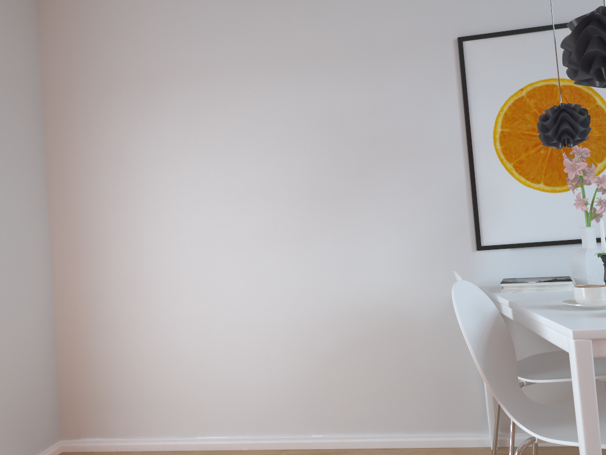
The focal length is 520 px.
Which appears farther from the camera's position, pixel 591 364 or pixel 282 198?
pixel 282 198

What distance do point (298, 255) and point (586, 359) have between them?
5.20 ft

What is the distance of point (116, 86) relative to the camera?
289 centimetres

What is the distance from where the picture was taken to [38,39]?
2973 mm

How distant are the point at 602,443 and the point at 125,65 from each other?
8.85 ft

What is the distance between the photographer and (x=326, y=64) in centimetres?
270

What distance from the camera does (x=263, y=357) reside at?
271 centimetres

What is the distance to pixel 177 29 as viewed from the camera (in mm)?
2843

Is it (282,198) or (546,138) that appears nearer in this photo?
(546,138)

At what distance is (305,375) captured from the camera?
2.67m

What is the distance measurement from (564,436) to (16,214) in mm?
2550

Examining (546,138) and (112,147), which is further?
(112,147)

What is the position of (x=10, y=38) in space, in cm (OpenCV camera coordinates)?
(-144, -95, 274)

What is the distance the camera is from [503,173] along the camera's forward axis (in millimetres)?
2535

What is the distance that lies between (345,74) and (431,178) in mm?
683

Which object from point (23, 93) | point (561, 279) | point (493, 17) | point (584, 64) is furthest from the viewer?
point (23, 93)

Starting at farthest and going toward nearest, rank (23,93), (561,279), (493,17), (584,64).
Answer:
(23,93) → (493,17) → (561,279) → (584,64)

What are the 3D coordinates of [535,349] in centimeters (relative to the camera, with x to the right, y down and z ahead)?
(118, 61, 249)

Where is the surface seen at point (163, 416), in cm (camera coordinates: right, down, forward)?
(-66, 104, 279)

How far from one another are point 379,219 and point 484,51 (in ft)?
3.18

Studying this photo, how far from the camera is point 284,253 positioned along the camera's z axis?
271 cm

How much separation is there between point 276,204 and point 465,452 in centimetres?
149

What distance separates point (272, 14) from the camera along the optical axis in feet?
9.05
